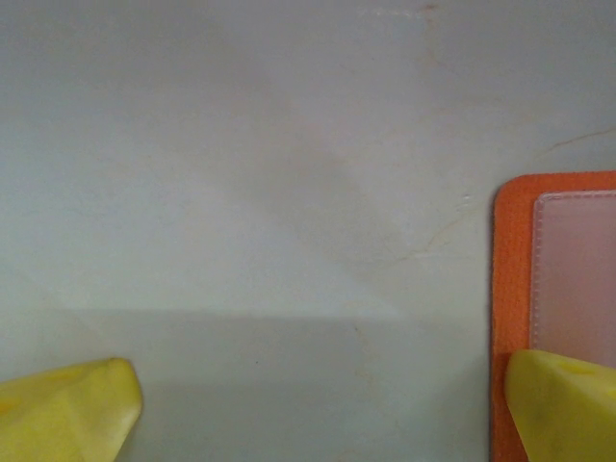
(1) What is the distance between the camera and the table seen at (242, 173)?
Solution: ~8.8 cm.
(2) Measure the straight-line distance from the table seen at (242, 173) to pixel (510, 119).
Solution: ~6.6 cm.
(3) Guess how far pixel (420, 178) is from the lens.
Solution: ~9.1 cm.
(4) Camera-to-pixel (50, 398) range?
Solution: ~6.9 cm.
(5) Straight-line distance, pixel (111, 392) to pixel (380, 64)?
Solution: ~9.9 cm.
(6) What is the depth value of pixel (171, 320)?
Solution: ~9.0 cm.
